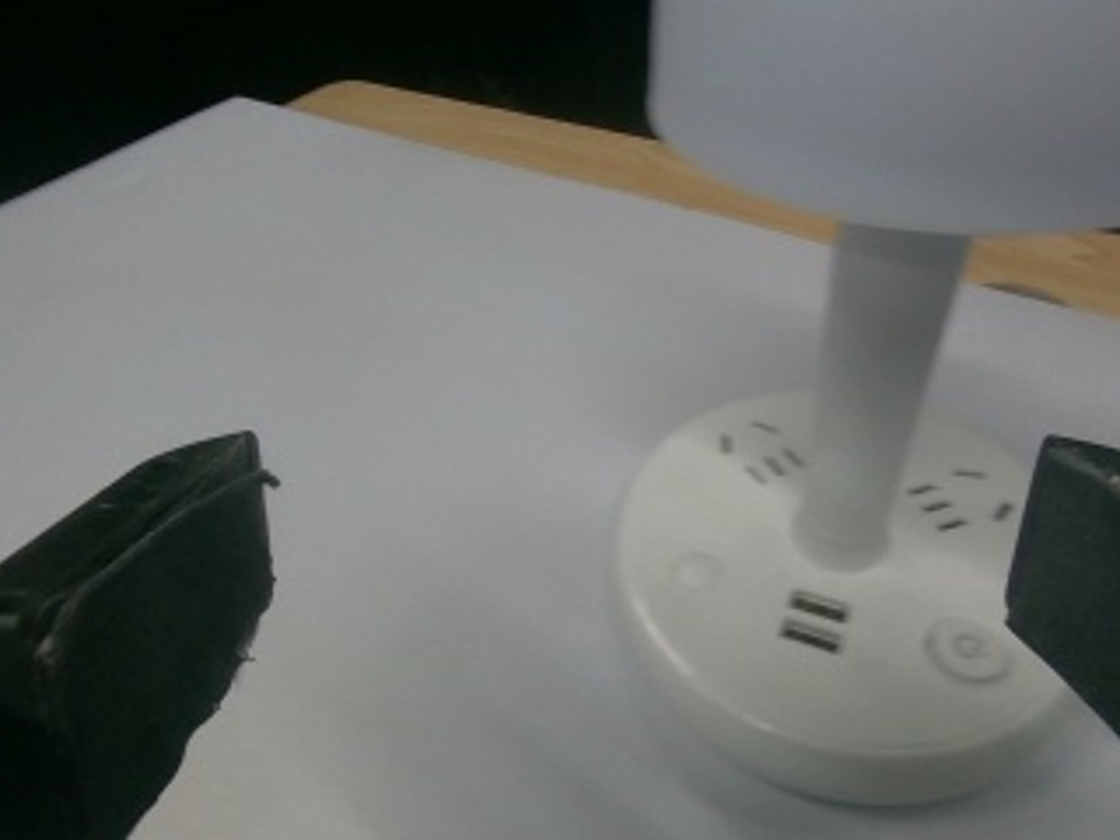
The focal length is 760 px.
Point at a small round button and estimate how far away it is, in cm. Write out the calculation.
Location: (971, 656)
Endpoints: (929, 649), (1006, 649)
Apparent size = 1006 − 929 = 77 px
Physical size ≈ 1.7 cm
Depth = focal length × physical size / apparent size = 760 × 1.7 / 77 = 16.8 cm
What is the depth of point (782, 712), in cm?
16.5
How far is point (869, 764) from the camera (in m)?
0.16
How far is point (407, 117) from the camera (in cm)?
55.1
